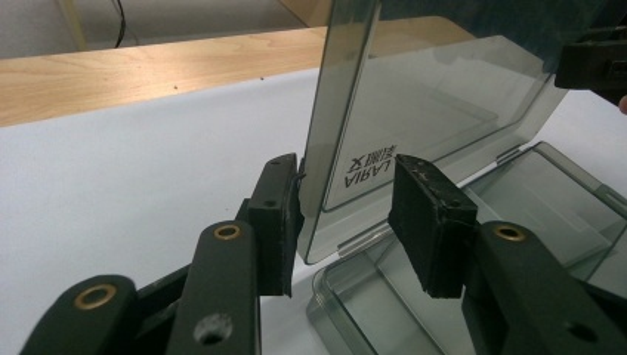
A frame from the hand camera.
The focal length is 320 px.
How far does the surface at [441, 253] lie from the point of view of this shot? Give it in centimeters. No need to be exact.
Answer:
7
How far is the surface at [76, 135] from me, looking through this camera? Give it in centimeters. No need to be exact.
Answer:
19
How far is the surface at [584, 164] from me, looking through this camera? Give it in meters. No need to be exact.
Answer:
0.29
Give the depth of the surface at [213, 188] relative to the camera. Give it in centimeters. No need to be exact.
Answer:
18
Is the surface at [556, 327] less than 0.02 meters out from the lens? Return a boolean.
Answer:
false
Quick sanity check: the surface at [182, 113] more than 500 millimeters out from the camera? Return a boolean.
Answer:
false
